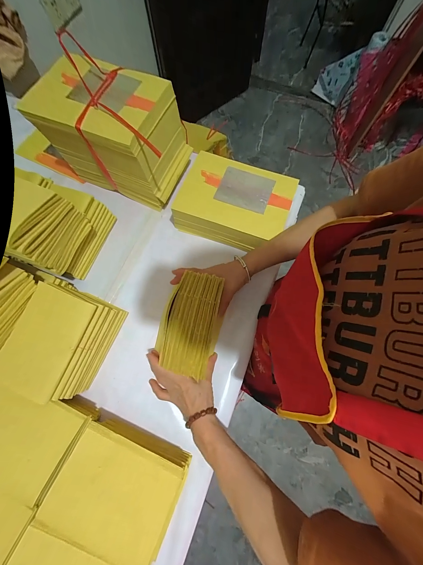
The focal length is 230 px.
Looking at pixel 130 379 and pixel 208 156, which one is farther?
pixel 208 156

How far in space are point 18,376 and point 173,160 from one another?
0.487m

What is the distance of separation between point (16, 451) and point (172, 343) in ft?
0.907

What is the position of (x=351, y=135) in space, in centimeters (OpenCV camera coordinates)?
(107.8, -113.3, 176.3)

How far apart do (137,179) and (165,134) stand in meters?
0.103

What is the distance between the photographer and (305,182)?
5.553 feet

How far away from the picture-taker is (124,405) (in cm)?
43.0

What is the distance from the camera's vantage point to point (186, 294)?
0.369m

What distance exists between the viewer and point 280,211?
456mm

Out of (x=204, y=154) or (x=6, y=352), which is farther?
(x=204, y=154)

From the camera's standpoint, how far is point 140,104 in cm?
39.3

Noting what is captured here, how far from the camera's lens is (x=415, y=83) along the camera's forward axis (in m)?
1.347

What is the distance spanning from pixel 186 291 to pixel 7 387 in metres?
0.308

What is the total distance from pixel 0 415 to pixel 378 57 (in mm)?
2355

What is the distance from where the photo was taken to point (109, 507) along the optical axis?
31.8 centimetres

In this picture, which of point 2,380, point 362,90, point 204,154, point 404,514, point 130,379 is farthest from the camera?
point 362,90

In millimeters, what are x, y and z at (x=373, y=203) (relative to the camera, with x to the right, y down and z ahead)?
(186, -90, 262)

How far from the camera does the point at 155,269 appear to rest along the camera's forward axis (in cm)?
50.6

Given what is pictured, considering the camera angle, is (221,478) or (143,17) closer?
(221,478)

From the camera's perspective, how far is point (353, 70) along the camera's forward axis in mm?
1618

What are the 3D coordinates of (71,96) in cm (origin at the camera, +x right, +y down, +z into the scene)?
(-24.5, -32.5, 40.0)

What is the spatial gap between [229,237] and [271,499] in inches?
16.45

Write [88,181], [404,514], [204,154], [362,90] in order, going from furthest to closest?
[362,90]
[88,181]
[204,154]
[404,514]
